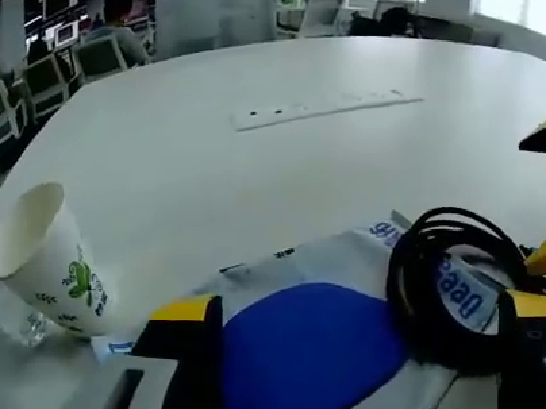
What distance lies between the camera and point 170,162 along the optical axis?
296mm

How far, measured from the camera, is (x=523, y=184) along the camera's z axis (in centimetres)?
20.9

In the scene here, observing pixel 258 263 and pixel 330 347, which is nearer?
pixel 330 347

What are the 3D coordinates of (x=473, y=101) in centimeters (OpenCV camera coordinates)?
(33.2, -17.4, 37.4)

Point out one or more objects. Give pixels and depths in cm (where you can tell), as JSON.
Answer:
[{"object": "white-and-blue plastic pouch", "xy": [311, 365], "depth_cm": 12.2}, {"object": "coiled black cable", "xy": [460, 284]}, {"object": "green printed motif", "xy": [79, 280]}, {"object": "white tabletop", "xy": [298, 169], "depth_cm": 26.4}]

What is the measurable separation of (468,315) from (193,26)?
1.065 m

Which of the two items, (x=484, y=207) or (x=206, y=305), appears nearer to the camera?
(x=206, y=305)

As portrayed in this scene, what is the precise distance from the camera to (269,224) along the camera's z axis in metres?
0.215

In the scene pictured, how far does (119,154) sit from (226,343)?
0.943ft

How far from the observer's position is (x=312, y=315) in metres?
0.142

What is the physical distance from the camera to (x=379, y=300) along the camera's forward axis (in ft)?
0.466

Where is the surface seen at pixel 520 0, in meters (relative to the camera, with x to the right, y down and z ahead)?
(1.906, -1.701, 1.213)

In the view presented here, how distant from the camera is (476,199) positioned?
0.672ft

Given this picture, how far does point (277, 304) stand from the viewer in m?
0.150

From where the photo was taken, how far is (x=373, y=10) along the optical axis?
222.4 cm

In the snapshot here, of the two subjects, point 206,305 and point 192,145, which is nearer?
point 206,305

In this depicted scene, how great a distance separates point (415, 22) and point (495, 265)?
2.716m

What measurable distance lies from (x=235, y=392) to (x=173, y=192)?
0.608 feet
